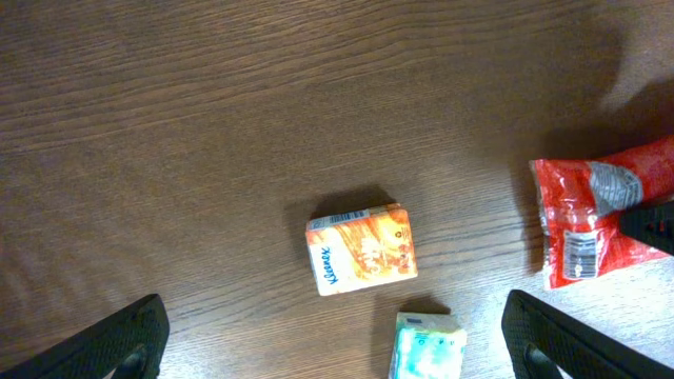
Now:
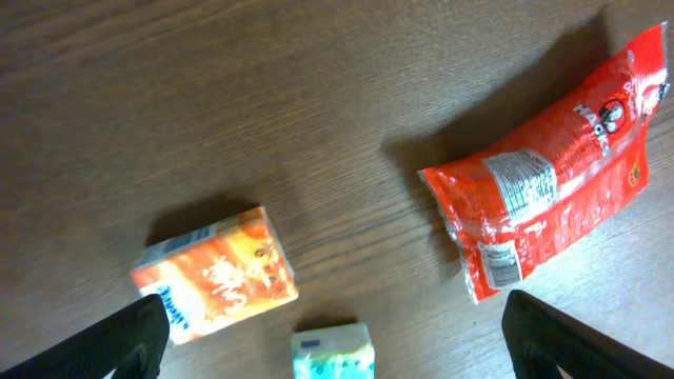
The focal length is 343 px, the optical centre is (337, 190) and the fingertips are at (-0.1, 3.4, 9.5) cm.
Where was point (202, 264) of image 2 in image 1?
[357, 236]
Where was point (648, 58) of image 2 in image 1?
out of view
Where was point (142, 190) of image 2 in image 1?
[319, 177]
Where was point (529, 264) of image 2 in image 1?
[605, 262]
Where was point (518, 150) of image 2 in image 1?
[616, 166]
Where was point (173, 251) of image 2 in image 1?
[337, 222]
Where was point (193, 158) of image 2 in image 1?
[358, 160]
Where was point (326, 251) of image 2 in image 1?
[437, 248]
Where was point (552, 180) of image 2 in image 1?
[637, 194]
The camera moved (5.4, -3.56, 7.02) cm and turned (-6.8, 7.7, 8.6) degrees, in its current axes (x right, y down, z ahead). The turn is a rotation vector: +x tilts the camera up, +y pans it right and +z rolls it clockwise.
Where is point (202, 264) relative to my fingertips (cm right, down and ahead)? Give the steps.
In image 1: (357, 236)
Lens distortion: small
Corrected for the turn = (357, 236) rotated by (6.8, -7.7, -8.6) degrees = (315, 195)
Parallax in x = 315 − 202 = 113 px
Pixels from centre = 315 − 337 = -22 px
Depth = (focal length × move right − pixels from centre × move ahead) / parallax = (343 × 5.4 − (-22) × 7.02) / 113 = (1852.2 − (-154.44)) / 113 = 2006.64 / 113 = 17.8 cm
Right of the camera = (x − centre x) × depth / focal length = (202 − 337) × 17.8 / 343 = -7.0 cm
Down from the camera = (y − centre y) × depth / focal length = (264 − 190) × 17.8 / 343 = 3.8 cm
From the fingertips = (right, down, depth) − fingertips = (-7.0, 3.8, 17.8) − (-0.1, 3.4, 9.5) = (-6.9, 0.4, 8.3) cm
Between the fingers? no
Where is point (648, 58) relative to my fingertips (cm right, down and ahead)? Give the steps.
In image 1: out of view, so can't triangulate
Depth by eye ≈ 19.9 cm
Right of the camera ≈ 18.2 cm
Down from the camera ≈ -7.7 cm
From the fingertips = (right, down, depth) − fingertips = (18.2, -7.7, 19.9) − (-0.1, 3.4, 9.5) = (18.3, -11.1, 10.4) cm
Between the fingers? no
